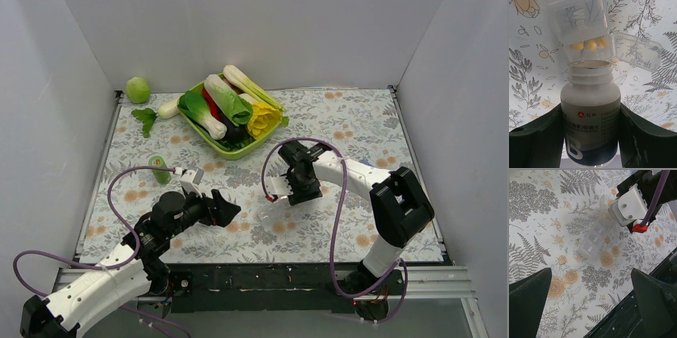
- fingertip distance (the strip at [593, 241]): 16.3 cm
